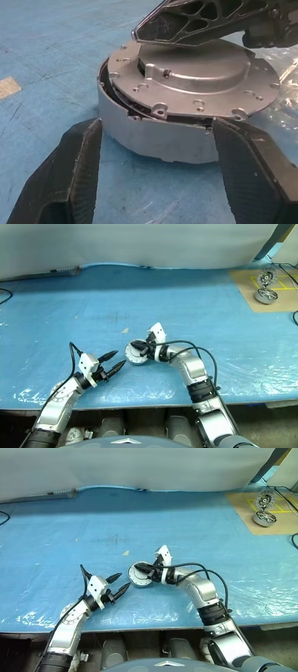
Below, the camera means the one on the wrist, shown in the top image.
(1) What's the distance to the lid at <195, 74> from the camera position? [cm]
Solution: The lid at <195, 74> sits about 13.0 cm away.
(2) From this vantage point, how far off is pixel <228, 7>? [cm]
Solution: It's roughly 13.1 cm from the lens.
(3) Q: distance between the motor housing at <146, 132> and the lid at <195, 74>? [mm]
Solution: 37 mm or so.
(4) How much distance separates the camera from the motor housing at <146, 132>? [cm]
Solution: 12.5 cm.
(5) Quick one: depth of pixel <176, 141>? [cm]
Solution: Estimated at 12.5 cm.
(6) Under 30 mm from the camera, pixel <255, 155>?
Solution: No
